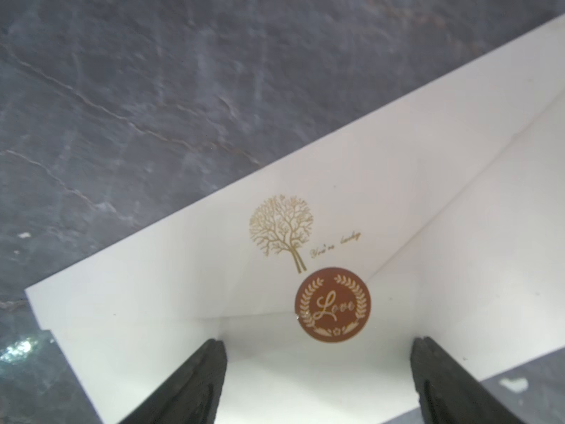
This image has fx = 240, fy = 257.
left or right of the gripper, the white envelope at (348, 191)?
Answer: Right.
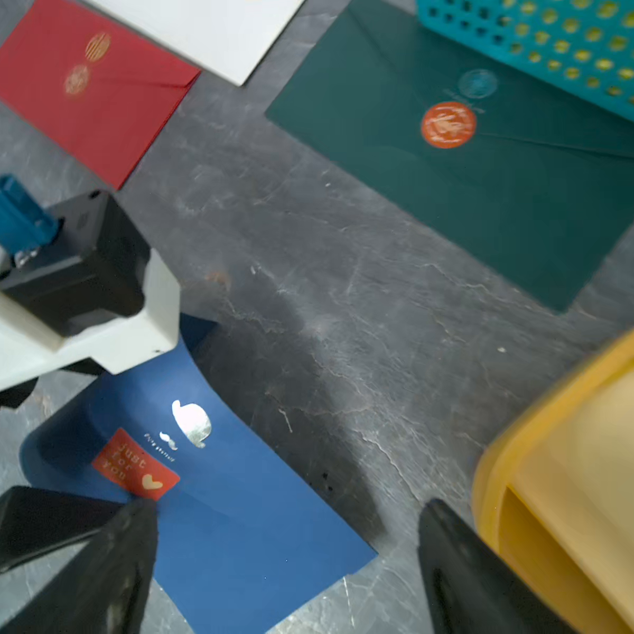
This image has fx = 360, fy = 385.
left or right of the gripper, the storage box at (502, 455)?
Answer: Right.
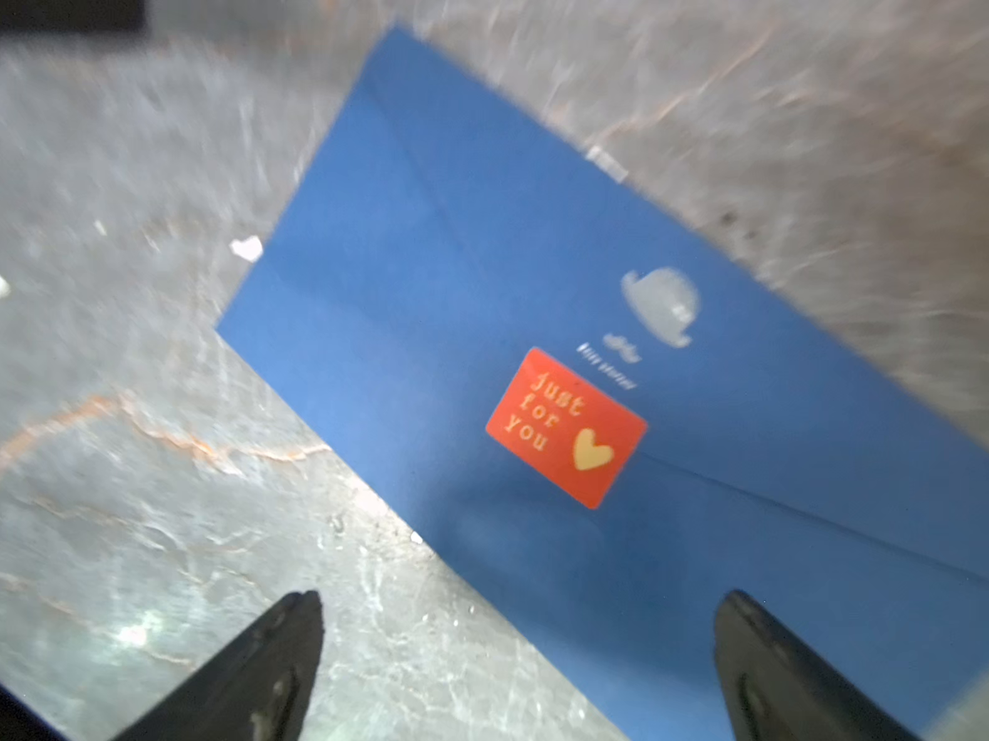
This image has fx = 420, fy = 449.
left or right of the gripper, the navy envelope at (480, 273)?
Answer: Left.
